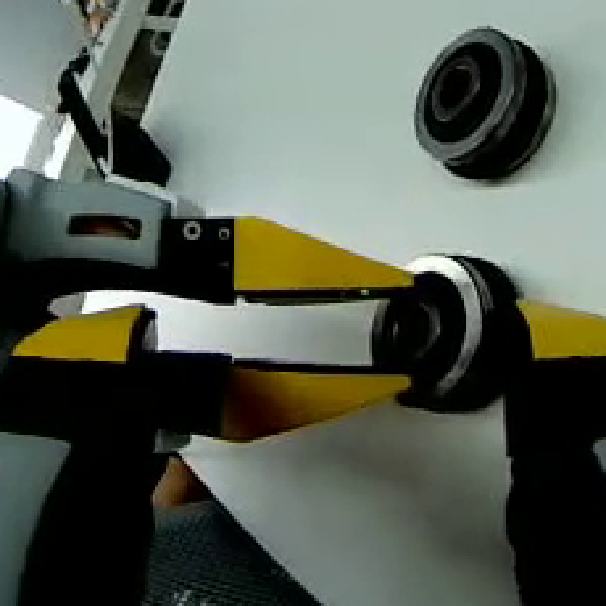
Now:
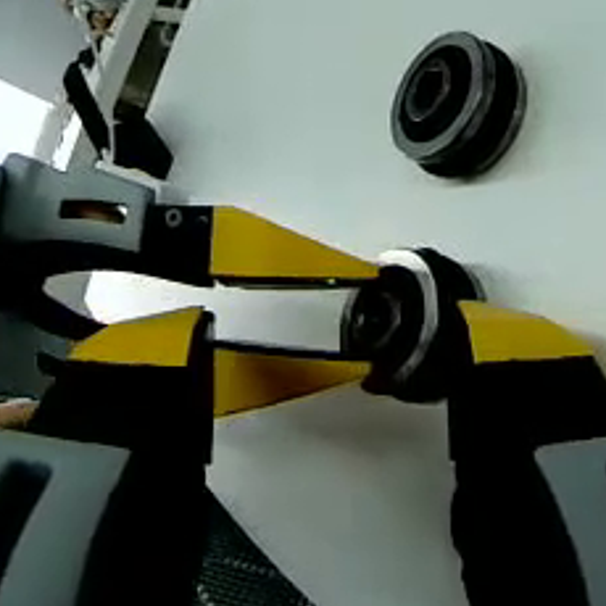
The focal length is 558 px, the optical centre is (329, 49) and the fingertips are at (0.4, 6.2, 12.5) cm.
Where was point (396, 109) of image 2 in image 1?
[420, 108]
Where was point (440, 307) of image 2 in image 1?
[482, 313]
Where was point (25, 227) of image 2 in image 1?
[32, 245]
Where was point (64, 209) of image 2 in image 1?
[73, 225]
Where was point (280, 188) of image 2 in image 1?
[288, 193]
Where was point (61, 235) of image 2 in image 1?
[71, 253]
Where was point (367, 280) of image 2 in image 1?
[401, 289]
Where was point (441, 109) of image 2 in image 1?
[469, 108]
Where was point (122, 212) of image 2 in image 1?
[136, 226]
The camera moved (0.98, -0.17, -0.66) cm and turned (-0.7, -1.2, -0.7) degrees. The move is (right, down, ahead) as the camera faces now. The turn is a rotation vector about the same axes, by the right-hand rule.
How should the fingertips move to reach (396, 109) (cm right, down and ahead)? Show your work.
Match in image 1: (420, 108)
Lens distortion: small
With the camera's turn undone = (420, 108) rotated by (0.7, 1.2, 0.7) degrees = (431, 102)
Disparity in x = 431 − 396 = 35 px
Pixels from centre = 431 − 329 = 102 px
Depth = (focal length × move right − pixels from centre × move ahead) ÷ disparity = (558 × 0.98 − 102 × (-0.66)) ÷ 35 = (546.84 − (-67.32)) ÷ 35 = 614.16 ÷ 35 = 17.5 cm
Right of the camera = (x − centre x) × depth ÷ focal length = (396 − 329) × 17.5 ÷ 558 = 2.1 cm
Down from the camera = (y − centre y) × depth ÷ focal length = (109 − 49) × 17.5 ÷ 558 = 1.9 cm
From the fingertips = (right, down, depth) − fingertips = (2.1, 1.9, 17.5) − (0.4, 6.2, 12.5) = (1.7, -4.3, 5.0) cm
Between the fingers? no
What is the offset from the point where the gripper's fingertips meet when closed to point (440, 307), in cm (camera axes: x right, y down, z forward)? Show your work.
Match in image 1: (482, 313)
Lens distortion: too large to triangulate
Estimated depth ≈ 12.4 cm
Right of the camera ≈ 2.7 cm
Down from the camera ≈ 6.3 cm
From the fingertips = (right, down, depth) − fingertips = (2.7, 6.3, 12.4) − (0.4, 6.2, 12.5) = (2.3, 0.1, -0.1) cm
Between the fingers? maybe
